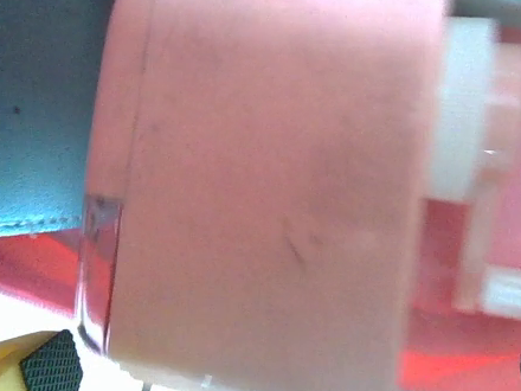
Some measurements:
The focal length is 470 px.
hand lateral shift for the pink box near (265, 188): 0.6 cm to the left
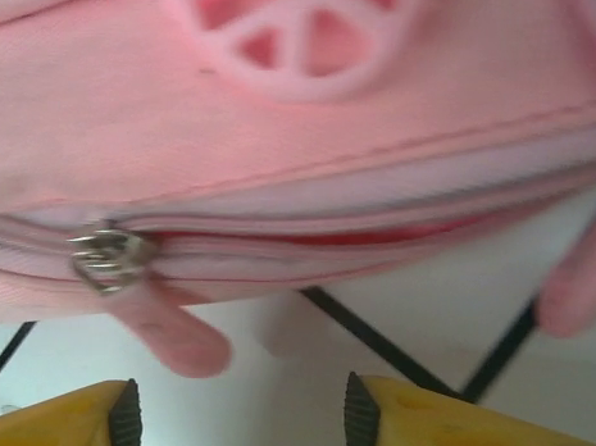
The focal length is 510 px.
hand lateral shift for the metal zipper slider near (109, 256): 2.5 cm to the left
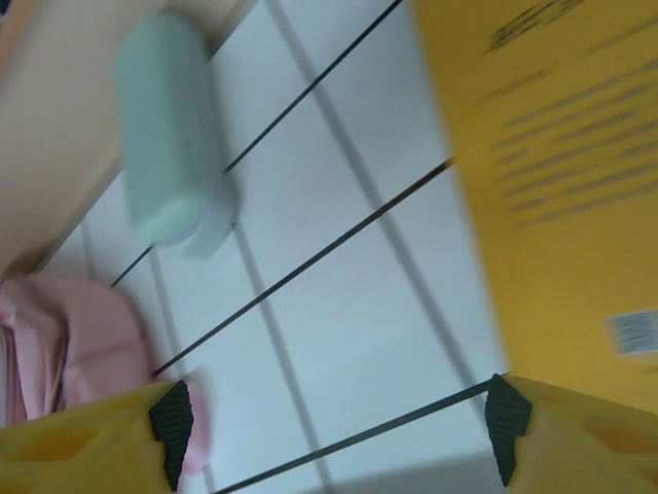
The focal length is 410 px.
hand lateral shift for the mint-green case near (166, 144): 11.1 cm to the left
